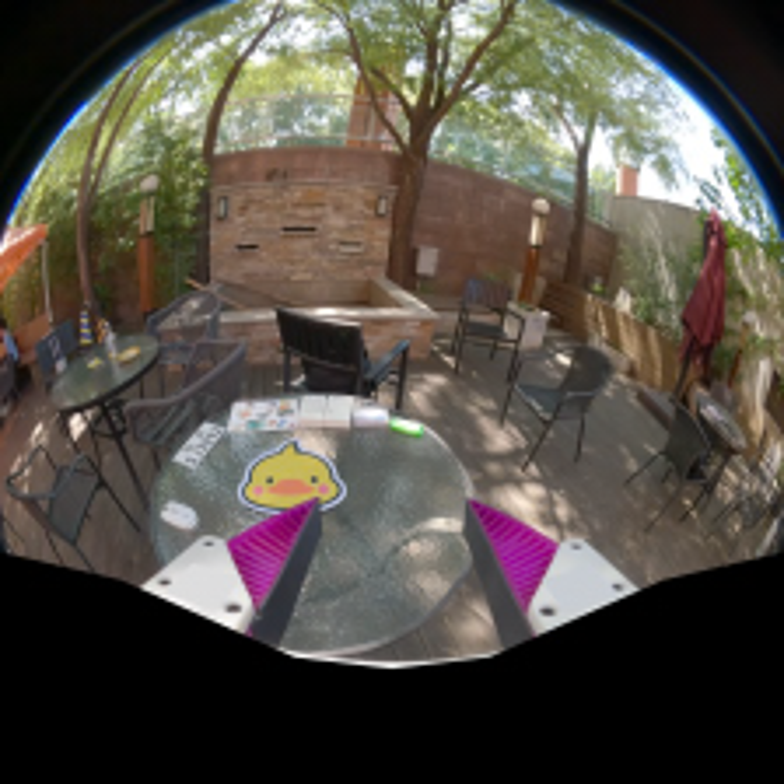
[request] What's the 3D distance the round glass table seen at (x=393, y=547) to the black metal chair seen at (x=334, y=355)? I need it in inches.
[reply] 38.9 in
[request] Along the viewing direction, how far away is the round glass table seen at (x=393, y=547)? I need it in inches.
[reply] Somewhere near 21.6 in.
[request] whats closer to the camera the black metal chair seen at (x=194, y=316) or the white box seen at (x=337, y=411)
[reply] Pretty sure it's the white box.
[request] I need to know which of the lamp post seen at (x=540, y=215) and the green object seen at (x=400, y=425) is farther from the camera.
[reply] That would be the lamp post.
